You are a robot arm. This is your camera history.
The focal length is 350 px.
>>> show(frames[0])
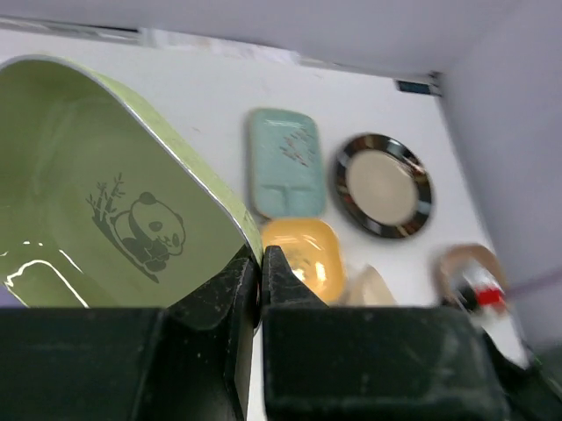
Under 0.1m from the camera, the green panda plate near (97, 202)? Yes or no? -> No.
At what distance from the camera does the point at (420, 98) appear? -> 0.814m.
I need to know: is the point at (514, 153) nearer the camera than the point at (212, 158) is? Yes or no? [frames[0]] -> No.
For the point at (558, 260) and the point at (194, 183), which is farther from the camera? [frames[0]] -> The point at (558, 260).
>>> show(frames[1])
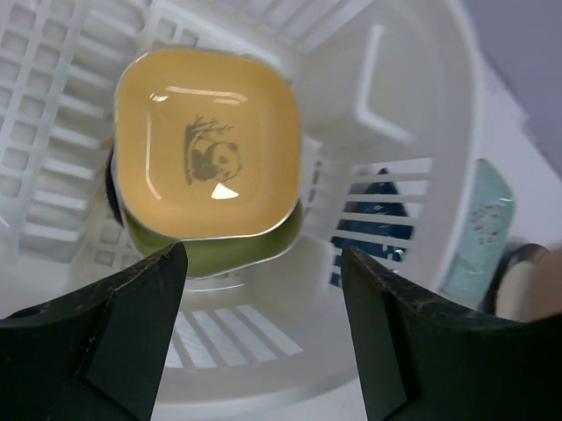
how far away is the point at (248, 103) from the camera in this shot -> 0.282m.
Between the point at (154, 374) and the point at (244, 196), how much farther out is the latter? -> 0.168m.
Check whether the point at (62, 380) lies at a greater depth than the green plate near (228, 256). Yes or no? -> No.
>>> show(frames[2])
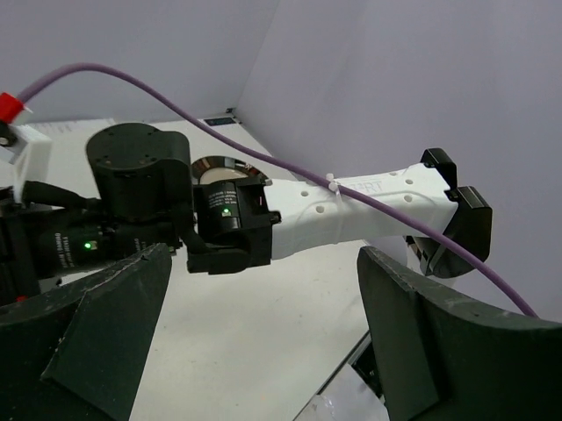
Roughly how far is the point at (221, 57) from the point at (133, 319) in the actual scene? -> 0.944m.
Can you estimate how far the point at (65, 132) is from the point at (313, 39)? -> 0.634m.
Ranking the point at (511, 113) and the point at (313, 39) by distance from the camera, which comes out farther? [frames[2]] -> The point at (313, 39).
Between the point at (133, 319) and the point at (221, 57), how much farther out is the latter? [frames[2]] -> 0.818m.
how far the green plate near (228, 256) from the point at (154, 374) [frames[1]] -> 0.160m.
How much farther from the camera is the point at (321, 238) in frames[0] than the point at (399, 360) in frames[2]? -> 0.487m.
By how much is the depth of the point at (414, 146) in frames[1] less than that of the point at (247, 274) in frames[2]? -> 0.336m.
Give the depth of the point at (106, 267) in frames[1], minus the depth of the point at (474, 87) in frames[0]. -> -0.504m.
